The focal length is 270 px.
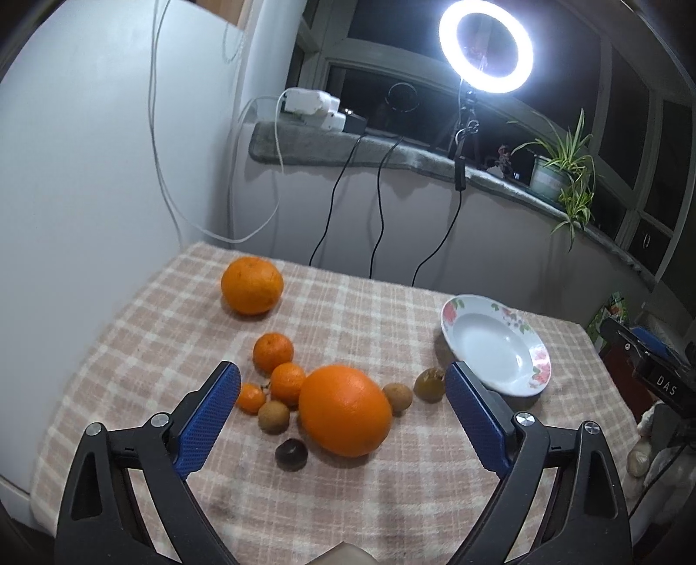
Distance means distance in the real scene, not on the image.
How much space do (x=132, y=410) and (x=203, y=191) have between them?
38.2cm

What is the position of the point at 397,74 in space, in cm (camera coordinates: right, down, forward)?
(24.7, -96.7, 89.8)

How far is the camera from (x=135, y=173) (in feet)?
0.734

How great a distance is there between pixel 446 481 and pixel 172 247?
0.462 metres

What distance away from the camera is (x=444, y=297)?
41.8 centimetres

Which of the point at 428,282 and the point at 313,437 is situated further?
the point at 428,282

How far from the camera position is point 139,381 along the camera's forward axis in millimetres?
186

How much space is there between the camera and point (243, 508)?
13.2 cm

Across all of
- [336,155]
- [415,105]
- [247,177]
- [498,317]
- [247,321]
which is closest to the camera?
[247,321]

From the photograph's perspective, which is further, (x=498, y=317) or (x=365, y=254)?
(x=365, y=254)

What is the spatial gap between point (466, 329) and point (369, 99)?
45.82 inches

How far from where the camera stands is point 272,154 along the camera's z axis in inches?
18.00

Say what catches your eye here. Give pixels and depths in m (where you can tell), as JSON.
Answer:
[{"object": "ring light", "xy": [485, 46]}, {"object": "big orange", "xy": [344, 411], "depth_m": 0.164}, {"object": "checked tablecloth", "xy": [374, 322], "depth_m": 0.333}]

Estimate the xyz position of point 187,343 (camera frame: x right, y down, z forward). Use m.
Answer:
(-0.163, 0.057, 0.243)

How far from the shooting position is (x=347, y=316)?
331 millimetres

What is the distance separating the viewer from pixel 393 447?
20.0 cm

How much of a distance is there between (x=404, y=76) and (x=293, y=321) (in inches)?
47.55

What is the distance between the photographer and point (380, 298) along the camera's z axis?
1.238ft
